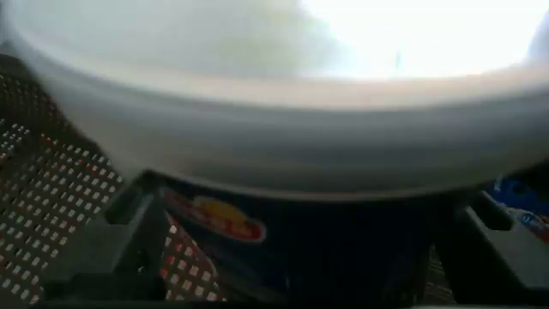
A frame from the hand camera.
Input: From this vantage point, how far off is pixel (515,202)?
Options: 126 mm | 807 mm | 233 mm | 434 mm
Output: 434 mm
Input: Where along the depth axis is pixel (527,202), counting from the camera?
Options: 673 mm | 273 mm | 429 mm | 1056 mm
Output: 429 mm
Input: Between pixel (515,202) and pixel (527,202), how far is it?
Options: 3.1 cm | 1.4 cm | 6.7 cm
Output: 1.4 cm
